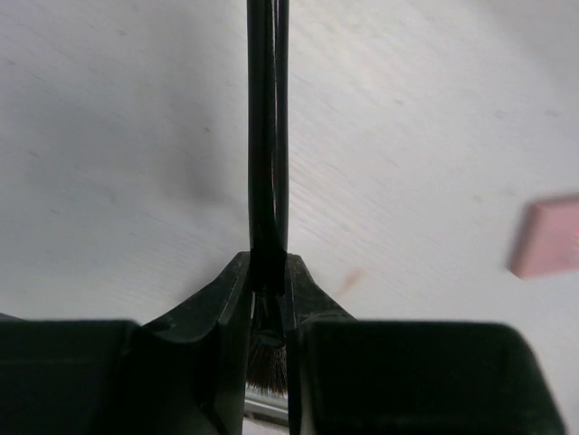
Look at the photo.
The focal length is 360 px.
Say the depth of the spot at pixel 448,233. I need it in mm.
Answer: 213 mm
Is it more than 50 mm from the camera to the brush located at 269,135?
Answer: yes
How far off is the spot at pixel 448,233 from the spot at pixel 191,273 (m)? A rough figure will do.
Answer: 0.15 m
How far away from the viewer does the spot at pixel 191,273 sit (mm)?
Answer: 191 mm
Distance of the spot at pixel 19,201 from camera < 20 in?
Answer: yes
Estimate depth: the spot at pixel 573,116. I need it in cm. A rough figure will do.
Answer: 19 cm
